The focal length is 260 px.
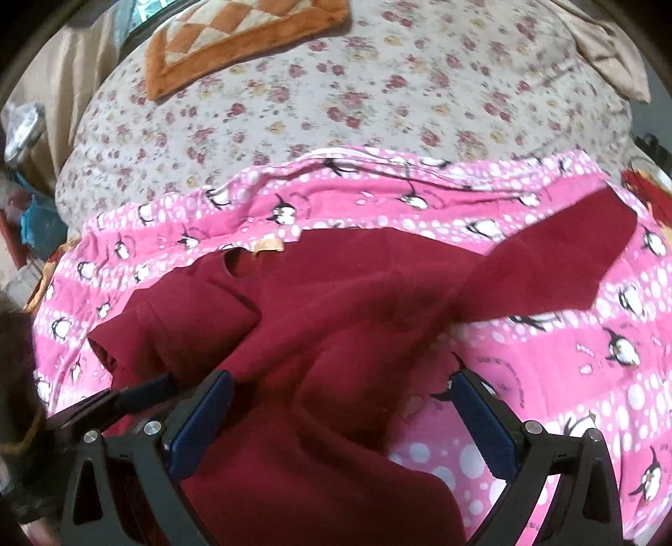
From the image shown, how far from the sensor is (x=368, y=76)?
0.946ft

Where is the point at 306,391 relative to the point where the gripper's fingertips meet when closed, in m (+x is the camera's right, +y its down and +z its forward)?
(-0.021, 0.023, 0.028)

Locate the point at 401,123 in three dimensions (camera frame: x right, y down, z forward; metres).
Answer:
(0.094, -0.259, 0.315)

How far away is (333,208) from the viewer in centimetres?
34.4

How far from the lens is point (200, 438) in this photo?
0.074 metres

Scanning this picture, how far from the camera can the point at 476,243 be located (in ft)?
0.907

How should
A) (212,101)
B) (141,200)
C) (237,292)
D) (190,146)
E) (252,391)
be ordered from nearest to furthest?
(252,391) < (237,292) < (212,101) < (190,146) < (141,200)

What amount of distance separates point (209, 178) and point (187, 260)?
0.144 meters

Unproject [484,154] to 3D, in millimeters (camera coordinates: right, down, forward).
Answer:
(225, -221, 309)

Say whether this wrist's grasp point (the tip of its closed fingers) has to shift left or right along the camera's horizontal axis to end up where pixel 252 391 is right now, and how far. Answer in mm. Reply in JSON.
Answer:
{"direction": "left", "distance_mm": 64}

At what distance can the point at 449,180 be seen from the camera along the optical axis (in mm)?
310

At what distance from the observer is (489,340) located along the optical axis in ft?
0.624

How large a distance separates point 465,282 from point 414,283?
4.4 cm

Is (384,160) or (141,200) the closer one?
(384,160)

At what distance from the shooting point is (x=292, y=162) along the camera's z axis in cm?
32.9

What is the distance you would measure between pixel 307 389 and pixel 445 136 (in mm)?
383

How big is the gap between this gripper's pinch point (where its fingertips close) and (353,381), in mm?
34

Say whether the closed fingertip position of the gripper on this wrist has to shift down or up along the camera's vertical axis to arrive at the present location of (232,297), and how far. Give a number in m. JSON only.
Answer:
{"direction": "up", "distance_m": 0.037}

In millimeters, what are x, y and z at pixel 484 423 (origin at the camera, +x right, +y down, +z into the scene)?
(53, 46, 75)

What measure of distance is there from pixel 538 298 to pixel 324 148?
1.024ft

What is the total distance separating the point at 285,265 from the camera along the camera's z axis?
0.279 m

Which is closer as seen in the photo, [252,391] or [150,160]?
[252,391]

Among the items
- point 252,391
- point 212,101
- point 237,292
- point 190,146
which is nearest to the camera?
point 252,391

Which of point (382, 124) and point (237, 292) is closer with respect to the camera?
point (237, 292)

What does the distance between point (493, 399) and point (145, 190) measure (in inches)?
24.03

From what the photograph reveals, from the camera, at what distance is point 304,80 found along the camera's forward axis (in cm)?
29.5

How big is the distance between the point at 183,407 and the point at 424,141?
406 millimetres
